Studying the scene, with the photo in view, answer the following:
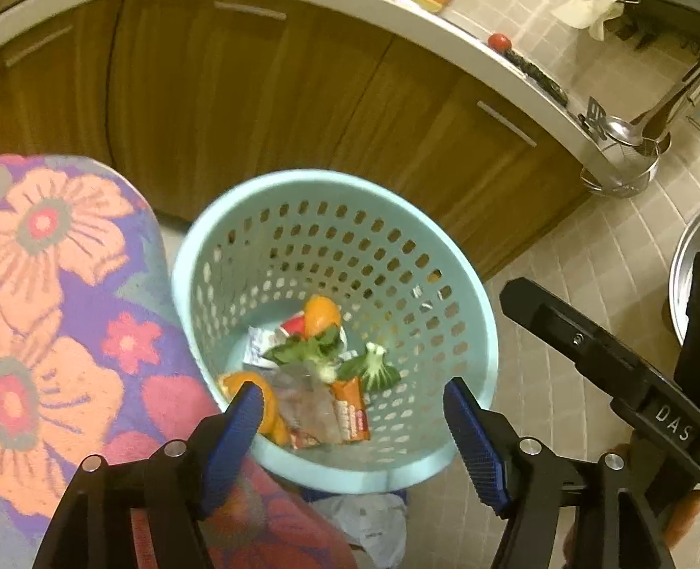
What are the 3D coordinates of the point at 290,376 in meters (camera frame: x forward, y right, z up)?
(0.285, -0.057, -0.086)

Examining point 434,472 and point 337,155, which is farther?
point 337,155

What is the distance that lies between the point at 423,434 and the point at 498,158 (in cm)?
52.7

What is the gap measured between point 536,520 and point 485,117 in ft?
1.938

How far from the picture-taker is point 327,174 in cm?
28.6

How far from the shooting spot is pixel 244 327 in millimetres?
394

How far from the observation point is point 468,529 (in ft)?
1.599

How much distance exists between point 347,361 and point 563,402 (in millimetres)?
417

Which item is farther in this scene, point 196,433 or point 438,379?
point 438,379

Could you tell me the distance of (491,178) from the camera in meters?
0.572

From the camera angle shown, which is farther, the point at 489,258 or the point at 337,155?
the point at 489,258

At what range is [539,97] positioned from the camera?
0.392m

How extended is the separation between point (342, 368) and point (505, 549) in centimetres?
30.7

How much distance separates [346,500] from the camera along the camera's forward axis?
2.035ft

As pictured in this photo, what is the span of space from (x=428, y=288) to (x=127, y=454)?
30.8 centimetres

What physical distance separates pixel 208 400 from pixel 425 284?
0.267 metres

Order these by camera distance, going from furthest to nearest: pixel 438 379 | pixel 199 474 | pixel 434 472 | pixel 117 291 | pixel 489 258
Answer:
1. pixel 489 258
2. pixel 438 379
3. pixel 434 472
4. pixel 117 291
5. pixel 199 474

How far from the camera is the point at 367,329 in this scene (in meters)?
0.409

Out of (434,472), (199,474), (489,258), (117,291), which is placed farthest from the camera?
(489,258)

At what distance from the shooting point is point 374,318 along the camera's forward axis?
0.399 meters

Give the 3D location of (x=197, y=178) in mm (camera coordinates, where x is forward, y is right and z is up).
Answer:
(707, -391, 279)

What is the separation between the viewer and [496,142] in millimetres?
504

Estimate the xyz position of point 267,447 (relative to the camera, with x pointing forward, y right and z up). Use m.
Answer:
(0.148, -0.045, -0.087)
